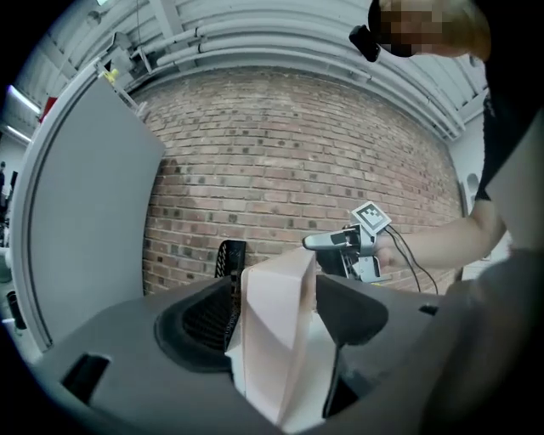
Question: Along the viewing direction, how far away is the spot at [234, 212]?
[A] 989 millimeters
[B] 561 millimeters
[C] 318 millimeters
Answer: B

Question: Please report the distance between the lens and the spot at [371, 189].
[A] 313 millimeters
[B] 157 millimeters
[C] 623 millimeters
Answer: C

Question: What is the distance between the camera and the spot at [367, 135]?
[A] 684 millimeters
[B] 171 millimeters
[C] 86 millimeters
[D] 342 millimeters
Answer: A

Question: Determine the distance from the spot at [351, 162] to the spot at [234, 212].
[A] 687 millimeters
[B] 410 millimeters
Answer: A

Question: In this picture, how far from the camera is the spot at [298, 190]?
[A] 593 millimeters
[B] 1267 millimeters
[C] 278 millimeters
[D] 130 millimeters
Answer: A

Question: If I'm looking through this camera, how far away is the spot at [229, 194]?
[A] 1063 millimeters
[B] 570 millimeters
[C] 164 millimeters
[D] 306 millimeters
Answer: B

Question: What depth does the camera see the spot at [351, 162] at?
[A] 295 millimeters
[B] 637 millimeters
Answer: B

Question: Let me know the depth of the spot at [368, 194].
[A] 3087 millimeters
[B] 1056 millimeters
[C] 618 millimeters
[D] 1806 millimeters
Answer: C

